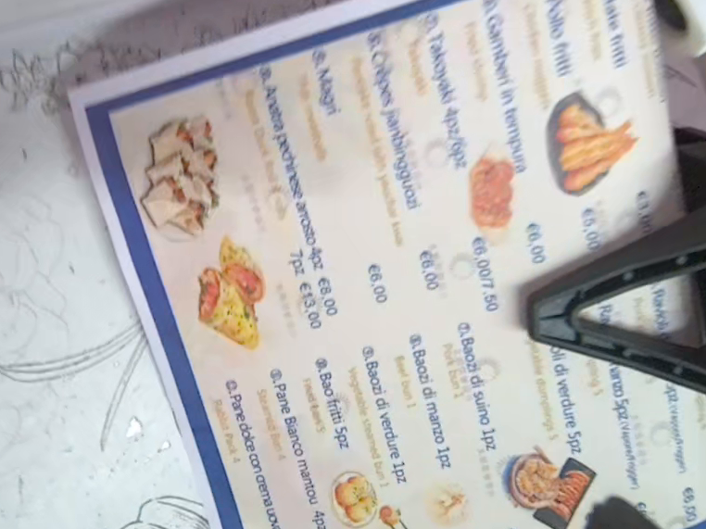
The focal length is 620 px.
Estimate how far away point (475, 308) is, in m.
0.212
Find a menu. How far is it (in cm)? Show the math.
Location: (352, 171)
Endpoints: (165, 386), (671, 220)
Size in pixels = √((671 − 165)² + (386 − 220)²) = 533 px
Actual size ≈ 18.1 cm
Depth = focal length × actual size / size in pixels = 620 × 18.1 / 533 = 21.1 cm
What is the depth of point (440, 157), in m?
0.202
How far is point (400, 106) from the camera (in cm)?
20.0
